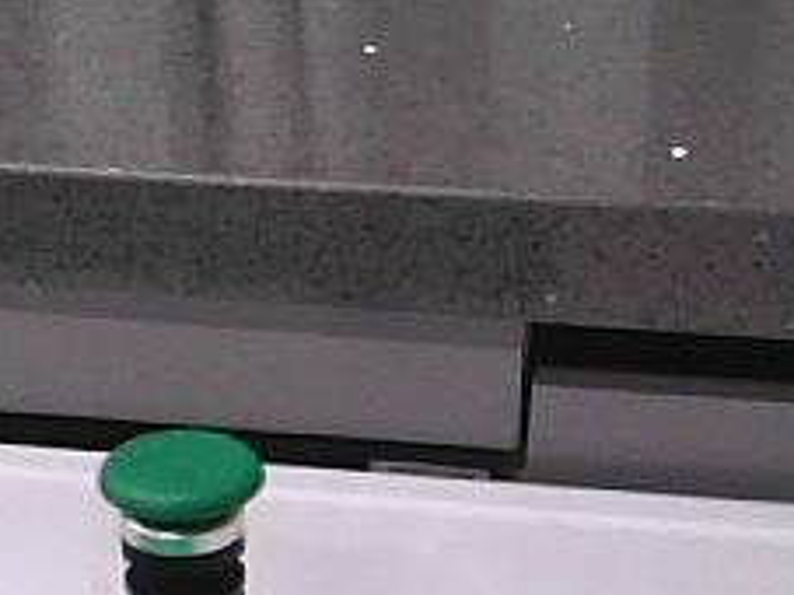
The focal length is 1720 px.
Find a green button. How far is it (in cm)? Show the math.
Pixel: (176, 481)
Opposite edges: (99, 479), (260, 479)
Apparent size = 260 - 99 = 161 px
Real size ≈ 3.7 cm
Distance = focal length · real size / apparent size = 1720 · 3.7 / 161 = 39.5 cm
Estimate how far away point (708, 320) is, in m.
0.506
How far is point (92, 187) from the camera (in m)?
0.523
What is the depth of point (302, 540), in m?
0.521
